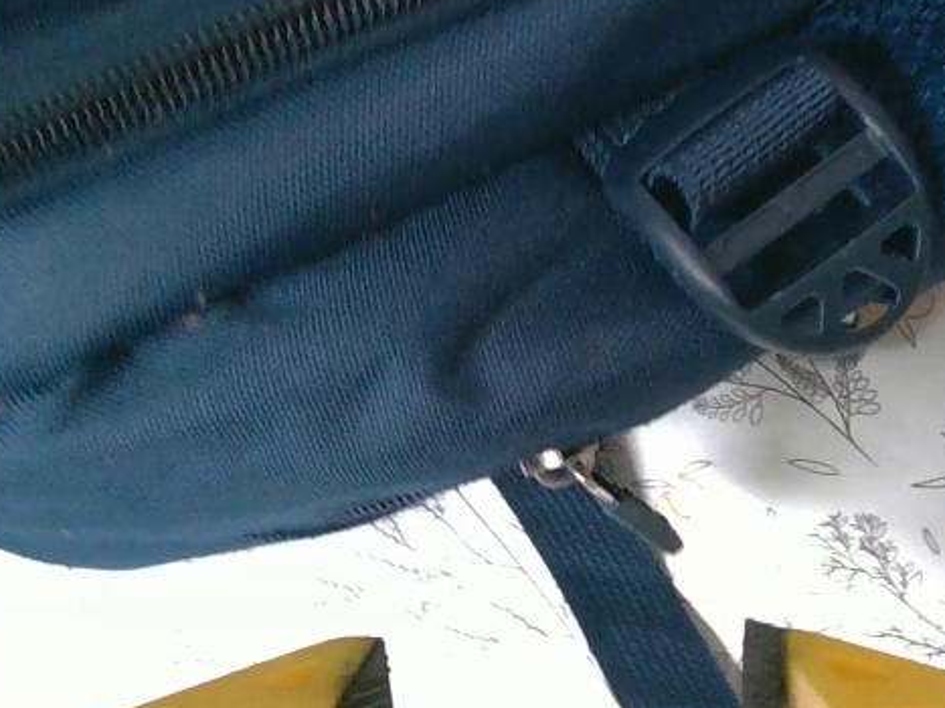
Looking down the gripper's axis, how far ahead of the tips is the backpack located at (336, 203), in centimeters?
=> 2.8 cm
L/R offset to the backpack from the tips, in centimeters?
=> 2.9 cm left
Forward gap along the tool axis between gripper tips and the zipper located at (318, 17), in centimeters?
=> 2.8 cm
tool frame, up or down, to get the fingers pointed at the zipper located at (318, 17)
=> up
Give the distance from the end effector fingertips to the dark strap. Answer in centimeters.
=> 9.5 cm
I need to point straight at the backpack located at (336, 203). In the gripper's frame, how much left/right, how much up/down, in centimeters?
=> 2.9 cm left, 4.9 cm up
